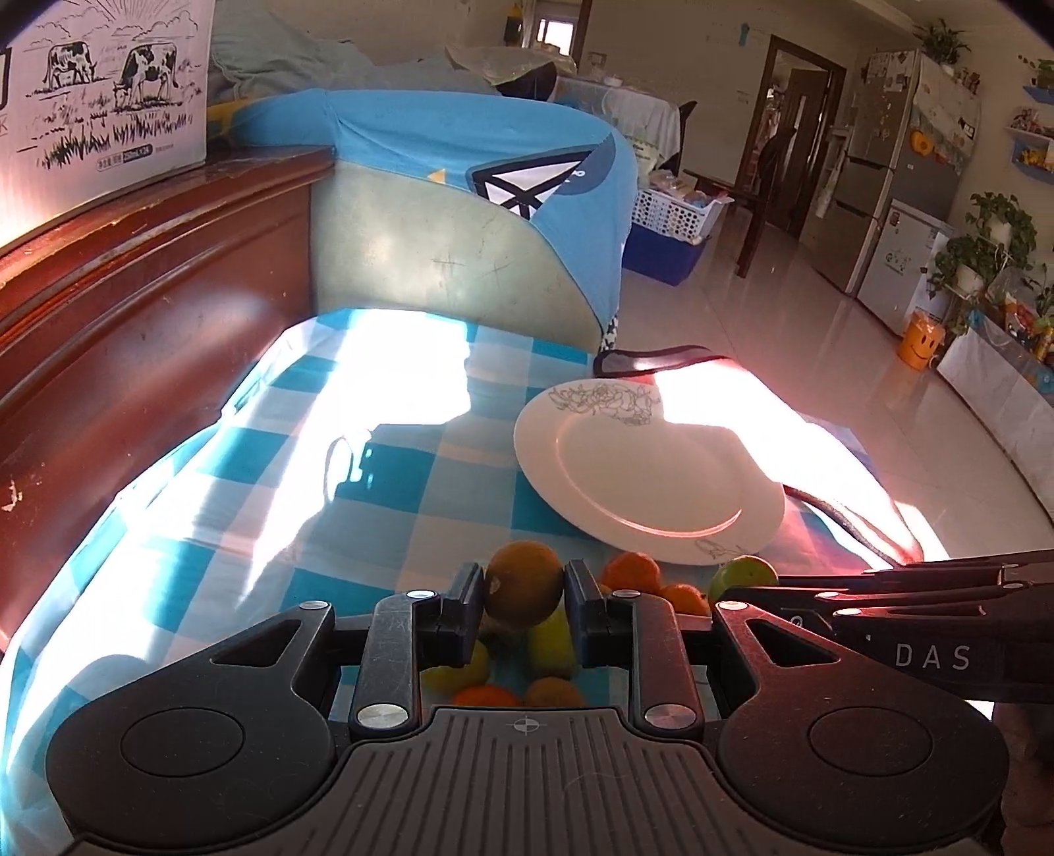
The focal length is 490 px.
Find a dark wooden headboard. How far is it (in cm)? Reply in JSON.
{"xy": [137, 310], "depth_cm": 21.4}
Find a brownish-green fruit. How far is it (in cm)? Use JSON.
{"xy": [525, 575], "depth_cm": 14.0}
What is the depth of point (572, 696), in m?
0.190
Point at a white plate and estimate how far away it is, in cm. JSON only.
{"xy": [682, 494], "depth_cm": 33.2}
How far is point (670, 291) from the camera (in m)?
1.712
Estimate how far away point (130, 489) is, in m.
0.233
